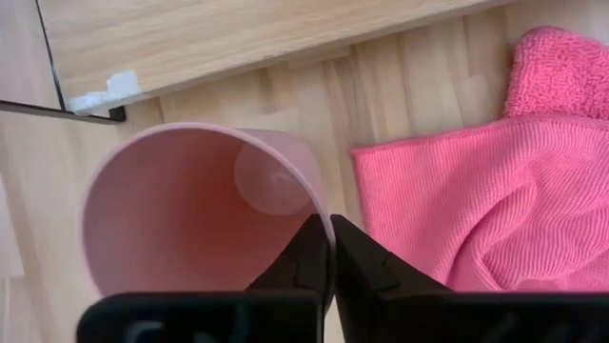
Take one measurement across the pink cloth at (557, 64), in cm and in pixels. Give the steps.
True span ≈ 4.7 cm
Endpoints: (557, 113), (558, 29)
Span in pixels = √((558 − 557)² + (113 − 29)²) = 84 px
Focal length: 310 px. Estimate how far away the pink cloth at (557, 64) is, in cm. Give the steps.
Distance = focal length × true span / span in pixels = 310 × 4.7 / 84 = 17.3 cm
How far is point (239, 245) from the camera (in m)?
0.151
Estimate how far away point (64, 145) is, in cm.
22.8
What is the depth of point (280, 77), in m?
0.207
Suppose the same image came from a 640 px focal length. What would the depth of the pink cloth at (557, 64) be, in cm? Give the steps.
Distance = focal length × true span / span in pixels = 640 × 4.7 / 84 = 35.8 cm
